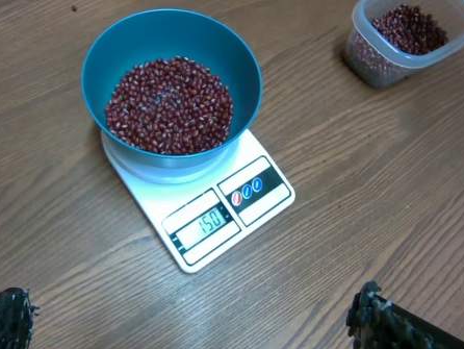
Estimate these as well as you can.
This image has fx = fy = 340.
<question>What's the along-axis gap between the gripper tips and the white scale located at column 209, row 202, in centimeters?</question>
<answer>24.3 centimeters</answer>
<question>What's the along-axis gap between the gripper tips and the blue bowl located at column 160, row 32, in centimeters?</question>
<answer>32.0 centimeters</answer>
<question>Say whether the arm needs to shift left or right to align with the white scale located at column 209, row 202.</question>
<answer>Right</answer>
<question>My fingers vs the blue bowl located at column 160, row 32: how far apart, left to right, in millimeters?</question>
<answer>37 millimeters to the left</answer>
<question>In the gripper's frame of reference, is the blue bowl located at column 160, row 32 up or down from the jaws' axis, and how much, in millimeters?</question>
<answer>63 millimeters up</answer>
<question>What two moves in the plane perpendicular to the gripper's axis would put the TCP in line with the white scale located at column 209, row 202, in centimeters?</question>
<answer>1.5 centimeters to the right / 9.8 centimeters down</answer>
